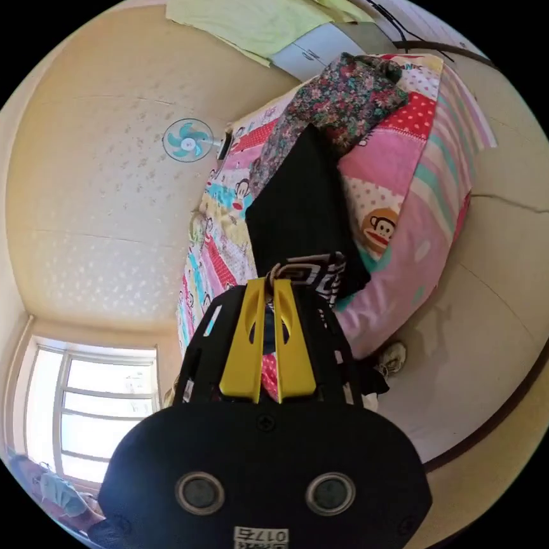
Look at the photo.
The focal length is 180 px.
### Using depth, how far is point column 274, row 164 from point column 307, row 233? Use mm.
252

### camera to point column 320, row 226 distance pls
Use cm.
26.1

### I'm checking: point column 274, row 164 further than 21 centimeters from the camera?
yes

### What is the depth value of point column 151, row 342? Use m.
1.857

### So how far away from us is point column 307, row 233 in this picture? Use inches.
11.3

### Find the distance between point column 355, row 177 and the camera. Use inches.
10.0

